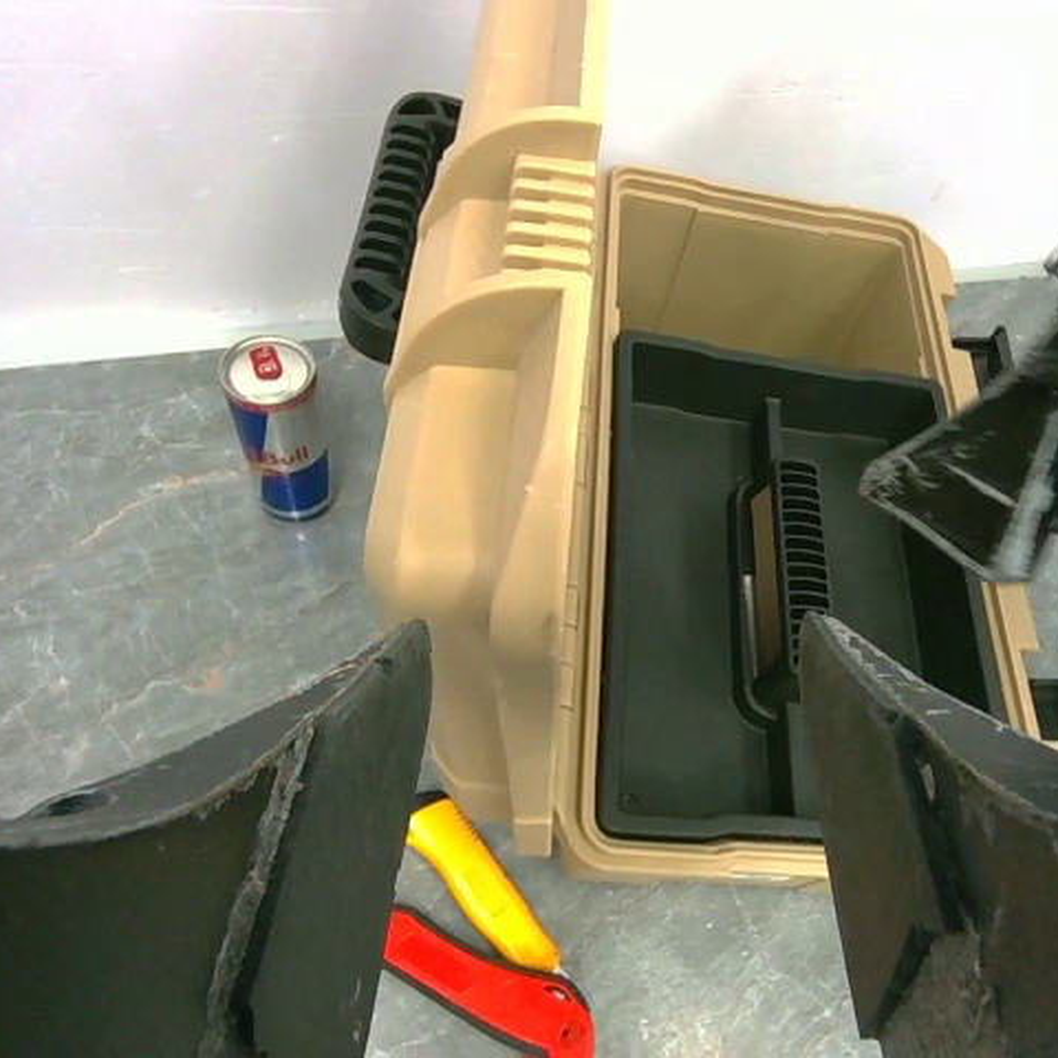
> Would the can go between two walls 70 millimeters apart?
yes
